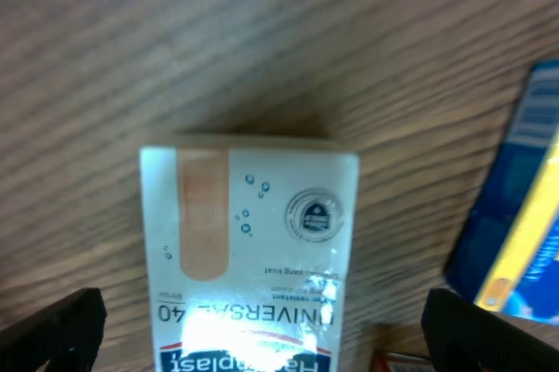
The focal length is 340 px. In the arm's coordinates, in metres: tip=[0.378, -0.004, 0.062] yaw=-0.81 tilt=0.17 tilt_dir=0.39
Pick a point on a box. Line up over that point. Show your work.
Box: pixel (248, 199)
Where the gripper would land: (253, 249)
Gap right in the image ≈ -0.002 m
Gap up in the image ≈ 0.020 m
Image right, in the arm's axes = (cos(yaw), sin(yaw)) = (cos(-0.81), sin(-0.81)) = (0.689, -0.724)
Image up, in the arm's axes = (-sin(yaw), cos(yaw)) = (0.724, 0.689)
Move = gap right × image right + gap up × image up = -0.002 × (0.689, -0.724) + 0.020 × (0.724, 0.689) = (0.013, 0.015) m
New position = tip + move = (0.378, -0.004) + (0.013, 0.015) = (0.391, 0.011) m
Length of the move = √(0.013² + 0.015²) = 0.01985 m
Lined up already (within 0.02 m)? 0.01985 < 0.02, so yes
